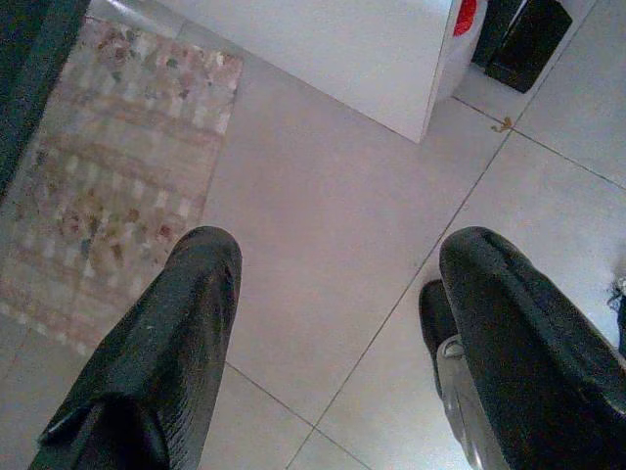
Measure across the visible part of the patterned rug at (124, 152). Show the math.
Physical size ≈ 59.1 cm
Edge pixels: (50, 337), (170, 40)
Size in pixels = √((170 - 50)² + (337 - 40)²) = 320 px
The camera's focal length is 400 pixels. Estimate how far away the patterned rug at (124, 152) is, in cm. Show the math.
Distance from the camera = focal length × physical size / size in pixels = 400 × 59.1 / 320 = 73.9 cm
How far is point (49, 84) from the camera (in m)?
0.735
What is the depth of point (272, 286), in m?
0.661
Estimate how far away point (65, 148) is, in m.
0.745
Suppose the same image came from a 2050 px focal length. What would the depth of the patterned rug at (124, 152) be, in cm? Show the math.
Distance from the camera = focal length × physical size / size in pixels = 2050 × 59.1 / 320 = 378.6 cm
